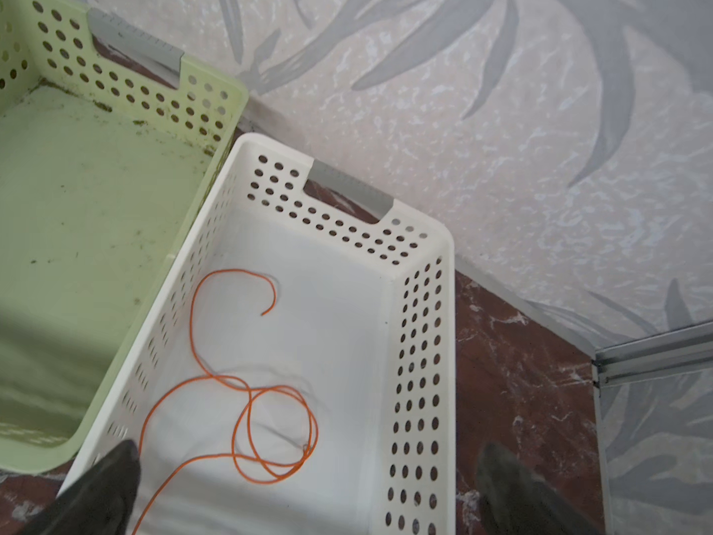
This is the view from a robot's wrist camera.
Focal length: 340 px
**Question:** Judging from the image, how far is the spot at pixel <687, 440> from the white basket at <444, 283>? Measure in m.
**Answer:** approx. 0.354 m

**Question:** distance camera the white basket at <444, 283>
Measure in m.
**Answer:** approx. 0.306 m

**Question:** What's the 3D distance the spot at pixel <634, 400> to the spot at pixel <508, 295>? Measure in m.
**Answer:** approx. 0.196 m

**Question:** please estimate depth for the spot at pixel <692, 65>
Measure in m.
**Answer:** approx. 0.289 m

**Question:** Distance of the spot at pixel <687, 440> from camera < 0.18 m? Reply YES or NO.
**Answer:** NO

**Question:** Find the real distance, not the image one, between the spot at pixel <130, 304> and the spot at pixel <21, 420>. Measure in m.
**Answer:** approx. 0.094 m

